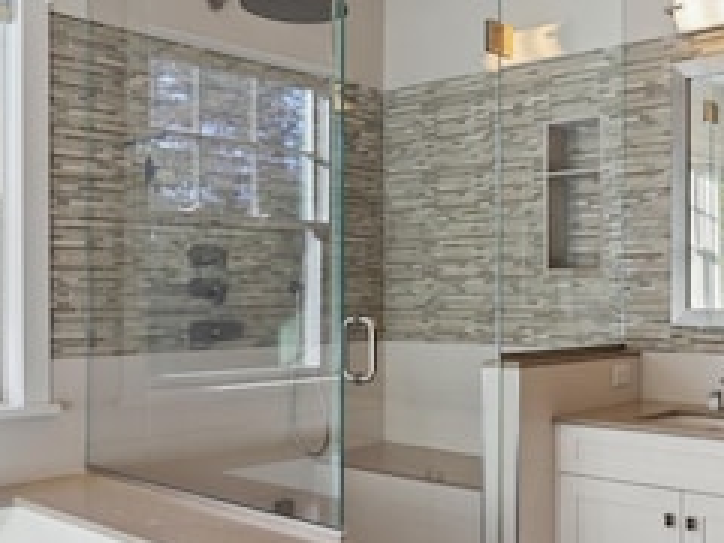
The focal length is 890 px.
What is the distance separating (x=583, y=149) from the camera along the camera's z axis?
126 inches

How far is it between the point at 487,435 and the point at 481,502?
21 cm

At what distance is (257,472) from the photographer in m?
2.62

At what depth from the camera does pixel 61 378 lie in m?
3.08

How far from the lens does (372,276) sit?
275 cm

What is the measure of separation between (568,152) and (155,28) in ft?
4.83

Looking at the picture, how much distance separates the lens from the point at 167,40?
2976 mm

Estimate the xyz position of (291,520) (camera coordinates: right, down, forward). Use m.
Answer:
(-0.18, 0.67, 2.42)

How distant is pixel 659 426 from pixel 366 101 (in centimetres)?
135

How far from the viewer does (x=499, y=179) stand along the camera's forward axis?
3063mm

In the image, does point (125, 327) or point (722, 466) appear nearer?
point (722, 466)

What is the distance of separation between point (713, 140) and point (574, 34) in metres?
0.64

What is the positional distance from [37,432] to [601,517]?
1830mm

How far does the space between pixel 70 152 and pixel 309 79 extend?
3.11 feet

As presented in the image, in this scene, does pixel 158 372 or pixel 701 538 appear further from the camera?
pixel 158 372

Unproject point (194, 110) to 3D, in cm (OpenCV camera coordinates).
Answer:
(-50, -50, 287)

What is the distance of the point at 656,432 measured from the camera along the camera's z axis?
258cm

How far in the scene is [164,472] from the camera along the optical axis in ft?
9.49

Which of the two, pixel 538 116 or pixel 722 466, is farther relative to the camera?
pixel 538 116

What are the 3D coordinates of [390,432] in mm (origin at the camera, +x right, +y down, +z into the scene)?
(109, 536, 2953)

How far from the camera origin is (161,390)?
2.95 meters
